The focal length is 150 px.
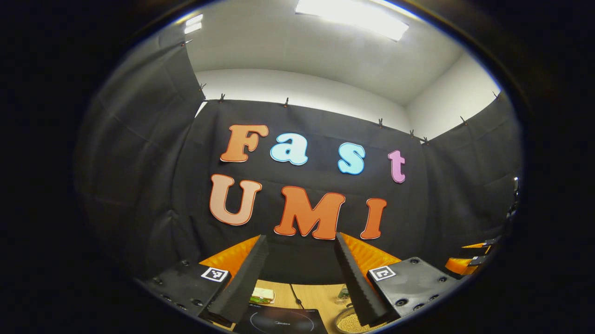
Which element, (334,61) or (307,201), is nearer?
(307,201)

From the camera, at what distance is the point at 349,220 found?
73.3 cm

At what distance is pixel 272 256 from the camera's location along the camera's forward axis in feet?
2.233

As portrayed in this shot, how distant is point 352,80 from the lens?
2.014m

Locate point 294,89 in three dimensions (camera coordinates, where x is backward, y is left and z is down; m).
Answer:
(-1.948, 0.052, -1.362)

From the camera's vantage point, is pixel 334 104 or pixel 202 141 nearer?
pixel 202 141

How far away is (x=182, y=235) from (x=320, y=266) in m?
0.858

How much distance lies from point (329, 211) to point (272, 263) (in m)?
0.470

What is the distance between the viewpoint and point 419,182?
0.789m

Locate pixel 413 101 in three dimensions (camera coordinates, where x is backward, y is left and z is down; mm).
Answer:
(-1850, -2184, -1436)

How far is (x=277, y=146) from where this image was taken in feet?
3.056

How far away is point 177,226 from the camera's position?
0.624m

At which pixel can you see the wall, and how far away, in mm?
(297, 88), 1961 mm

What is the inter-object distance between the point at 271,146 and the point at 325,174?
15.28 inches

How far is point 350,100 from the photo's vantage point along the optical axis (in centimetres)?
201.7

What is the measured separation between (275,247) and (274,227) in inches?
5.30

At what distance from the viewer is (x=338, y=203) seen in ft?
2.540

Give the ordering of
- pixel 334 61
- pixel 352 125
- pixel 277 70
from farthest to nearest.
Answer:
1. pixel 277 70
2. pixel 334 61
3. pixel 352 125
